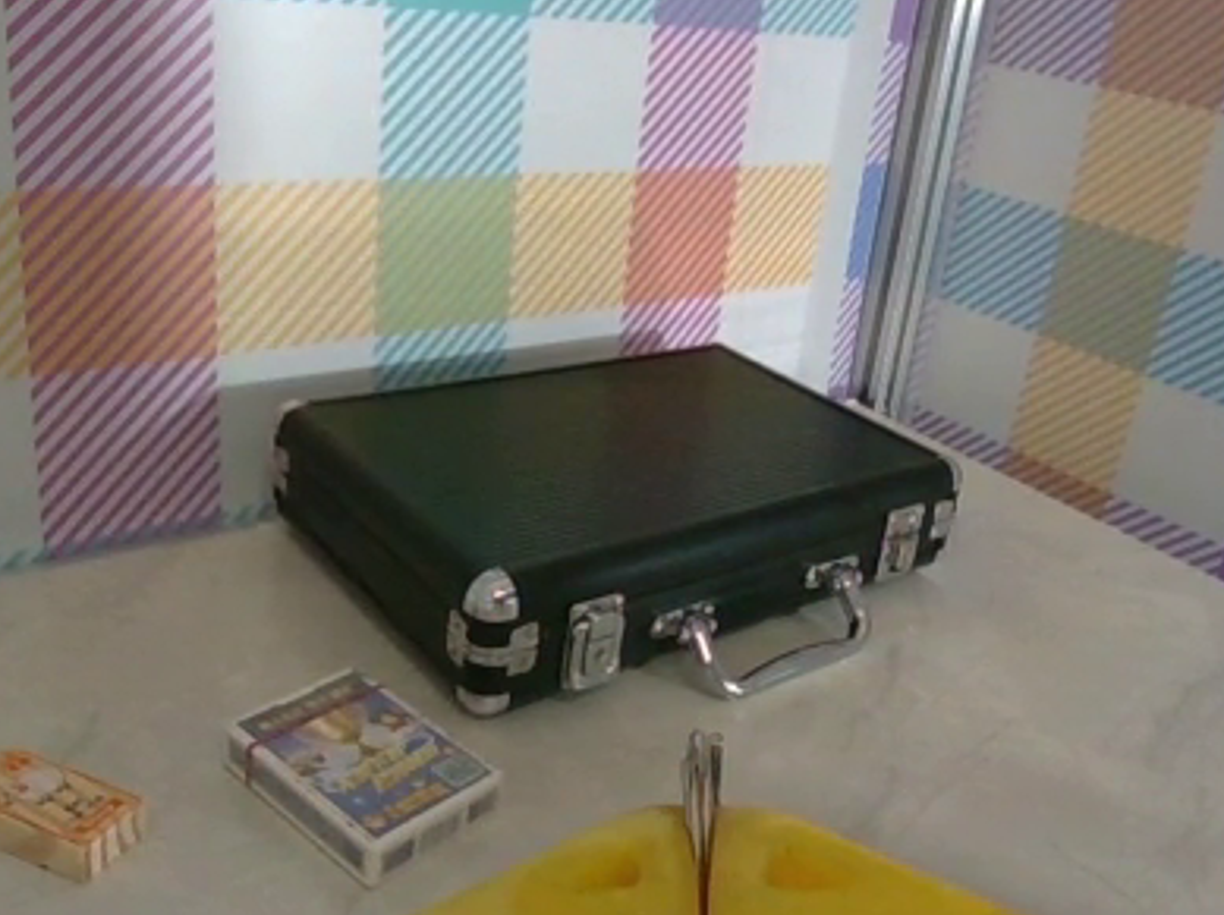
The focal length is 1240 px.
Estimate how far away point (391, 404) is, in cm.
62.2
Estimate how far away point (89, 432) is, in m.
0.59
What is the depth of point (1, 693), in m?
0.48
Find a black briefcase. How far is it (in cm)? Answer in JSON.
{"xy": [567, 523], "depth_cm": 52.6}
